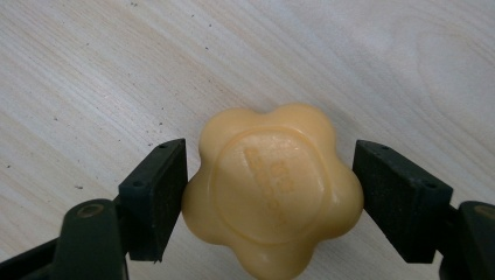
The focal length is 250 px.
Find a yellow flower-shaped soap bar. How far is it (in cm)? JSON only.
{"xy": [272, 201], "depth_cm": 7.4}
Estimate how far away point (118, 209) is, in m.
0.065
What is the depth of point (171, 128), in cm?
12.4
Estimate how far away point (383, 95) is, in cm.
11.6
